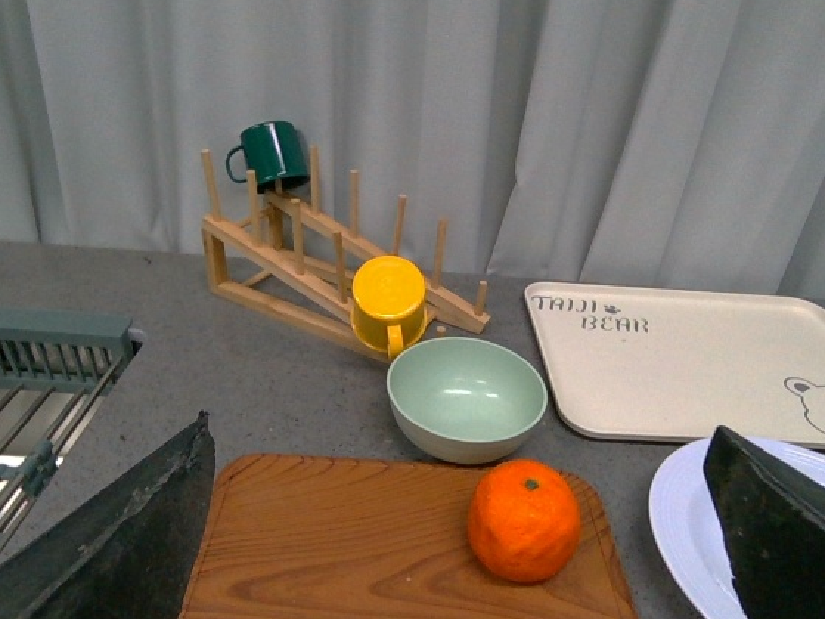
1. check: width of the orange < 0.1m? Reply YES or NO.
YES.
2. How far away from the viewer does the wooden board sit?
0.408m.
